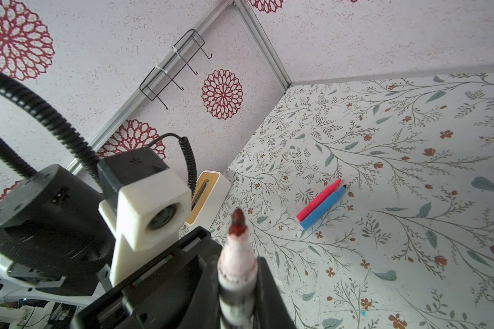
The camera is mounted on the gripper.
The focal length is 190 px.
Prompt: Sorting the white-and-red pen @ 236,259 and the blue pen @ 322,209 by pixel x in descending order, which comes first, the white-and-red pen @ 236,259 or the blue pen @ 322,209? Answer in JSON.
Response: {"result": "the blue pen"}

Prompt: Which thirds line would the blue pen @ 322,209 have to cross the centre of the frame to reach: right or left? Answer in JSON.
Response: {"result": "left"}

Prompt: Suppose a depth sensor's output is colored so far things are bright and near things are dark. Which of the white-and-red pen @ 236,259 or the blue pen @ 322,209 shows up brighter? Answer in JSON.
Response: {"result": "the blue pen"}

